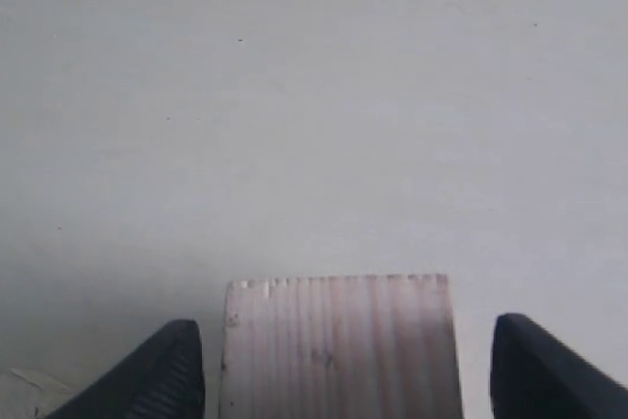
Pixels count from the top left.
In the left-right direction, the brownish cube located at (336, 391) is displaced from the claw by two millimetres left.
